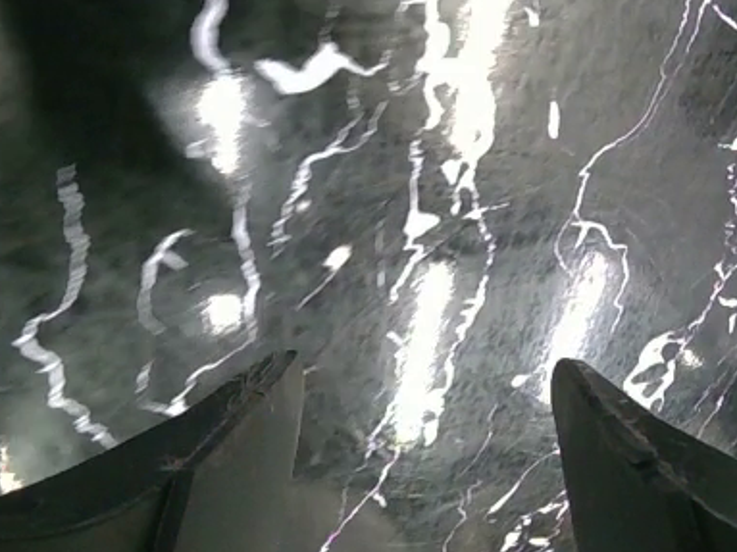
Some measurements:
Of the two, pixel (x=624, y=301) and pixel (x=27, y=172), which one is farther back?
Pixel (x=624, y=301).
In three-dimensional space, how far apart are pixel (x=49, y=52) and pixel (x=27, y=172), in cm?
2.3 centimeters.
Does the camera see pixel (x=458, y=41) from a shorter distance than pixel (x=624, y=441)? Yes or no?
No.
